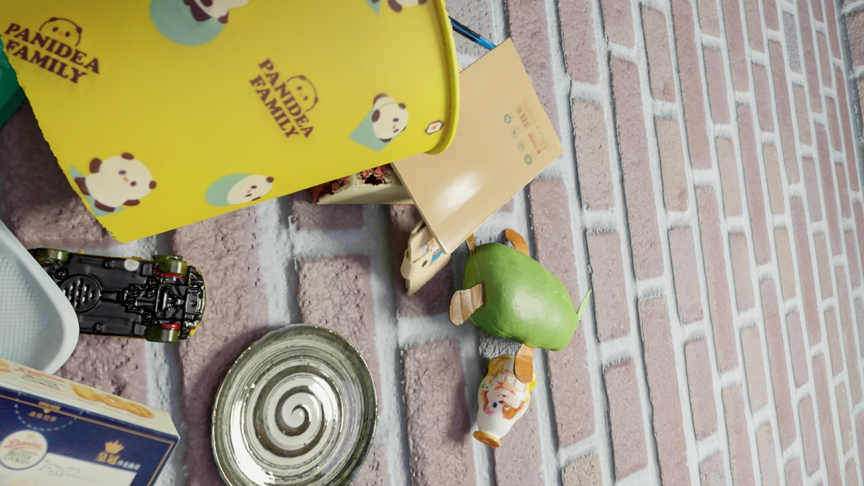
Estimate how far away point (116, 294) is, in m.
0.47
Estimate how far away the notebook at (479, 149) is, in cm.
65.9
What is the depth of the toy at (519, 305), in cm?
76.9
